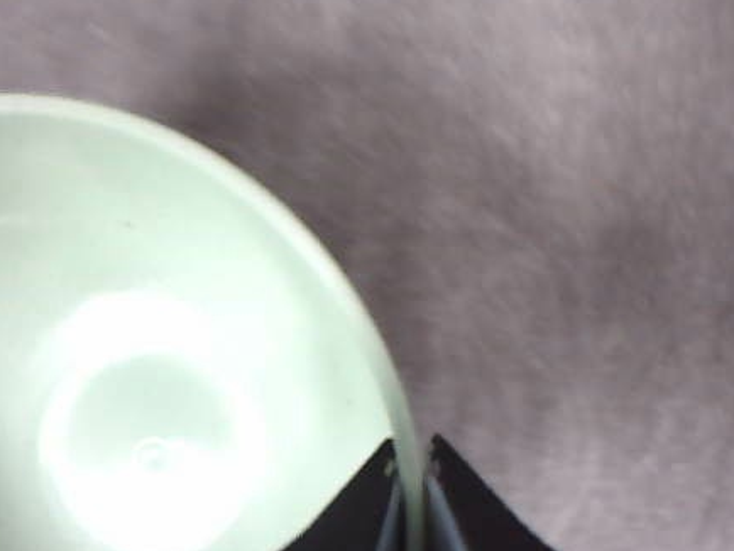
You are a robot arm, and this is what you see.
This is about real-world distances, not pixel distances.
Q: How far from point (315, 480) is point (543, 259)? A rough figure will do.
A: Just about 7 cm.
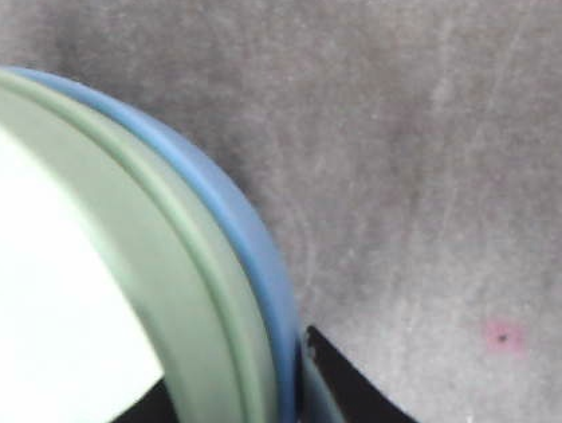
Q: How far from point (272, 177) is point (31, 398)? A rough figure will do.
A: Just about 9 cm.
